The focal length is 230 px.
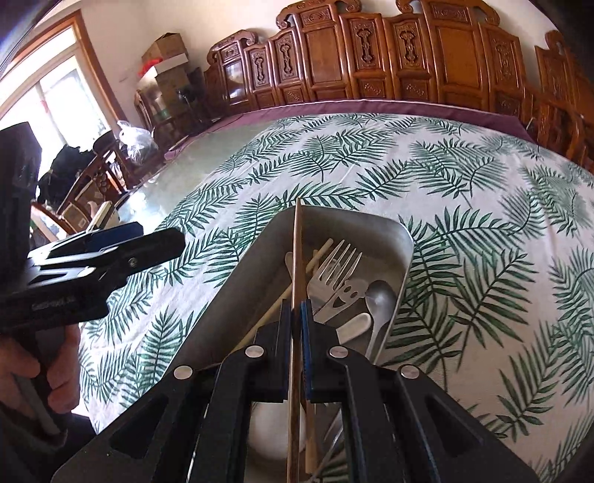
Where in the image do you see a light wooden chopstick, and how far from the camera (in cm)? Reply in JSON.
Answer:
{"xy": [297, 282], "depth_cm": 13.3}

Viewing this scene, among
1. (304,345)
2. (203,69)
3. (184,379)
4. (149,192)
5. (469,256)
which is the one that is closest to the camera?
(184,379)

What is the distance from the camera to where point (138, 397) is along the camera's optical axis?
0.166 metres

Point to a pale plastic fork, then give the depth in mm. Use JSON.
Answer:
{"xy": [336, 268], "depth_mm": 195}

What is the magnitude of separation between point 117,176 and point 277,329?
161.7 cm

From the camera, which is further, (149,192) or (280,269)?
(149,192)

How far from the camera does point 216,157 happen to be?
21.00 inches

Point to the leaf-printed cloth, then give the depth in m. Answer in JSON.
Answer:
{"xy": [463, 207], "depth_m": 0.213}

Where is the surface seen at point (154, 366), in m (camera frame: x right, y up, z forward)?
(-0.154, -0.127, 0.192)

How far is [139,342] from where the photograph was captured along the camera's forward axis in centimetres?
21.9

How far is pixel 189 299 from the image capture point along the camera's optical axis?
243 mm

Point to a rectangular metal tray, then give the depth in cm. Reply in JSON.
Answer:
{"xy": [402, 256], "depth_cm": 16.8}

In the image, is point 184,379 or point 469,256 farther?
point 469,256

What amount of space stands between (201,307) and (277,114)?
1.131 m

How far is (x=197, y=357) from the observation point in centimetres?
14.9

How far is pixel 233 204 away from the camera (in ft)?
1.128

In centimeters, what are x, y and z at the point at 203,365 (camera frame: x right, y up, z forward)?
(-7.2, -9.0, 15.3)

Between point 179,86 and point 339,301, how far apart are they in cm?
201.3

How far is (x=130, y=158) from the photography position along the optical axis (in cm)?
131.0

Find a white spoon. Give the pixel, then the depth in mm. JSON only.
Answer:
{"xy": [354, 323], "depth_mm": 160}

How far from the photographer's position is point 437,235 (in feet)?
0.665

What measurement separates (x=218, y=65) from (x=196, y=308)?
6.031ft

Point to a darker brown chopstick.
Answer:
(296, 253)
